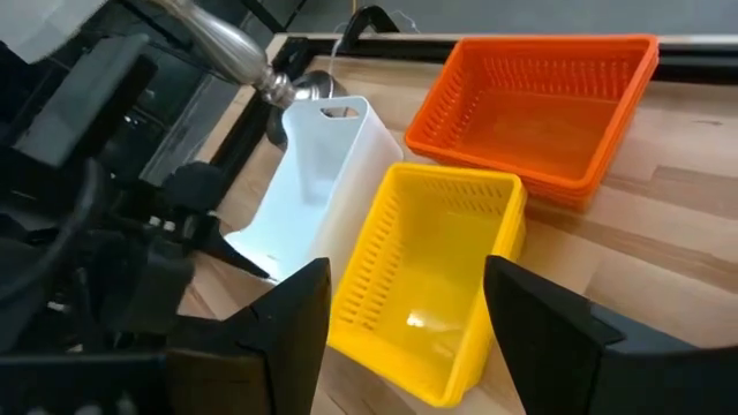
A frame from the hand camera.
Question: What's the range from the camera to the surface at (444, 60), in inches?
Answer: The surface at (444, 60) sits about 17.3in away.

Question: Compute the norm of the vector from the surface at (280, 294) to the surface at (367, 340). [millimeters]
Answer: My estimate is 234mm.

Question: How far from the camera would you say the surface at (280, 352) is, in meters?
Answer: It's roughly 0.064m from the lens.

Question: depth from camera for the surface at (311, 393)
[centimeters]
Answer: 8.4cm.

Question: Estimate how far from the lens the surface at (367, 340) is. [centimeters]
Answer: The surface at (367, 340) sits about 29.5cm away.

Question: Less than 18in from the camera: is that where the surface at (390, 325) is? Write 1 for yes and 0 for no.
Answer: 1

